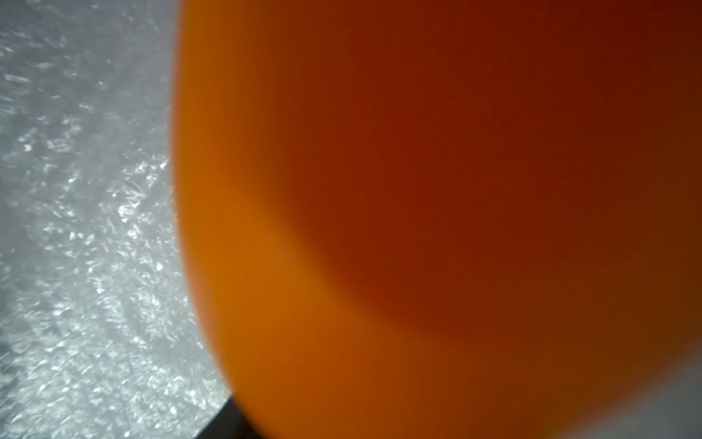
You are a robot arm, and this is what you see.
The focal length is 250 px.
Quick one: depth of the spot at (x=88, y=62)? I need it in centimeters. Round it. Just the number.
13

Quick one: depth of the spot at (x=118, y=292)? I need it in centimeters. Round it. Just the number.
12

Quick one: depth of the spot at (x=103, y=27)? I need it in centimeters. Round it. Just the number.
12

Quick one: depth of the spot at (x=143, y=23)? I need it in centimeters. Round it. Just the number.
12

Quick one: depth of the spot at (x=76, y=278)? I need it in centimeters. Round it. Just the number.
12

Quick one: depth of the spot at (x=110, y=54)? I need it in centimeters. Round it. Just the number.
12

